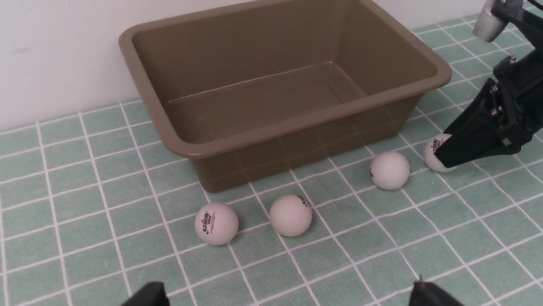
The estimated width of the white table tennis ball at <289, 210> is 39 millimetres.
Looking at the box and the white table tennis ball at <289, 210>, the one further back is the box.
